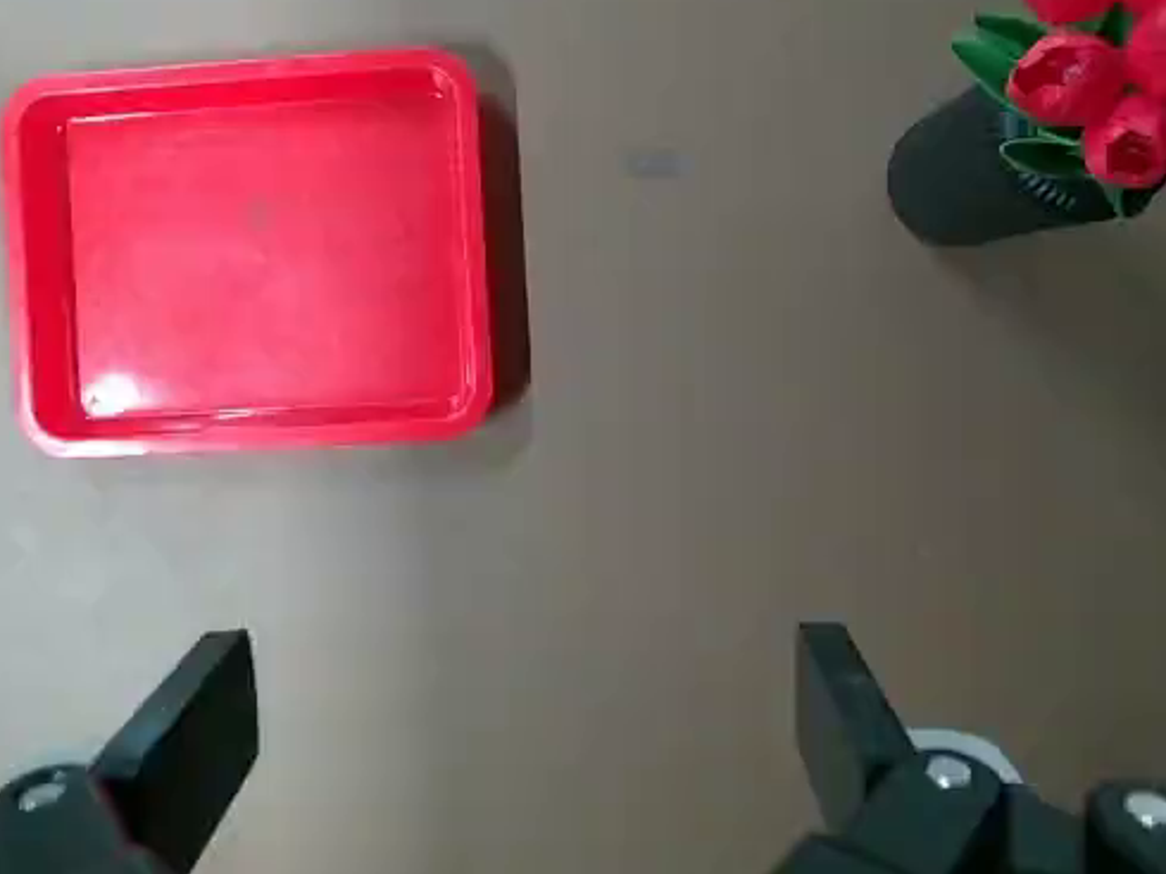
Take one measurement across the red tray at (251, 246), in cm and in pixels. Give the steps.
Actual span ~ 26.2 cm
Opposite edges: (250, 60), (271, 445)
Apparent span = sqrt((271 - 250)**2 + (445 - 60)**2) = 386 px
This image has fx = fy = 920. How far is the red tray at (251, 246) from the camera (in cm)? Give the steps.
Depth = focal length * actual span / apparent span = 920 * 26.2 / 386 = 62.4 cm
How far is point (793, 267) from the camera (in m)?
0.640
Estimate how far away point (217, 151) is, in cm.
65.3
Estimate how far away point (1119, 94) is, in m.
0.332
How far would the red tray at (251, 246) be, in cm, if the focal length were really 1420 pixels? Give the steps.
Depth = focal length * actual span / apparent span = 1420 * 26.2 / 386 = 96.4 cm
